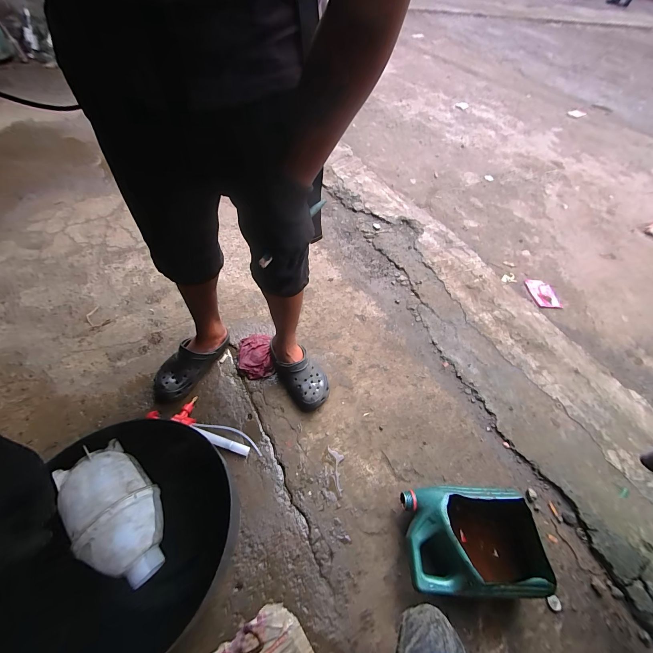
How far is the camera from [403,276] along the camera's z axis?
4.007 feet

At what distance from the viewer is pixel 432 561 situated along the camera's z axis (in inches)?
23.62

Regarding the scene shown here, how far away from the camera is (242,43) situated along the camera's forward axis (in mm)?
339

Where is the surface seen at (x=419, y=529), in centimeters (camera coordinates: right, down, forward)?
(20.0, 43.4, 60.0)

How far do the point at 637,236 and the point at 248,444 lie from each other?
220.7 centimetres

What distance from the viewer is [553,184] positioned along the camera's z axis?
69.16 inches

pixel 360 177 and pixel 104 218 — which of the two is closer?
pixel 104 218

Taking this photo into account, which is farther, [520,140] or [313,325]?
[520,140]

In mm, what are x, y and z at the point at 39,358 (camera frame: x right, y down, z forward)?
(-875, 98, 852)

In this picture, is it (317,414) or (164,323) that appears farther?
(164,323)

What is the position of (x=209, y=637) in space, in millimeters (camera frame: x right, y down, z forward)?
(-224, 598, 537)

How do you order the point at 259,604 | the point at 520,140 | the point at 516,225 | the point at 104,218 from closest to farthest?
the point at 259,604
the point at 104,218
the point at 516,225
the point at 520,140

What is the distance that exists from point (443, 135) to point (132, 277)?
2.15 metres

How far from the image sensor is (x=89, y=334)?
0.91 meters

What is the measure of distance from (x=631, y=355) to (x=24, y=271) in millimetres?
2263

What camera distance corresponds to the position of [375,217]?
1427 millimetres

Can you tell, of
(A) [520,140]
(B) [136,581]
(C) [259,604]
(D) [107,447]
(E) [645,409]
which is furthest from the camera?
(A) [520,140]

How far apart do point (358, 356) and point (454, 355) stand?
1.150 feet

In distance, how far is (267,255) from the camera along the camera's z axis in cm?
47.5

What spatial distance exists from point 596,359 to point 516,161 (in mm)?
1572

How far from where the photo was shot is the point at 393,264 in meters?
1.26

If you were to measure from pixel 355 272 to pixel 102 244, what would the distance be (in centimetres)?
106.7

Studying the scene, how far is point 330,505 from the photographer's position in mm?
684
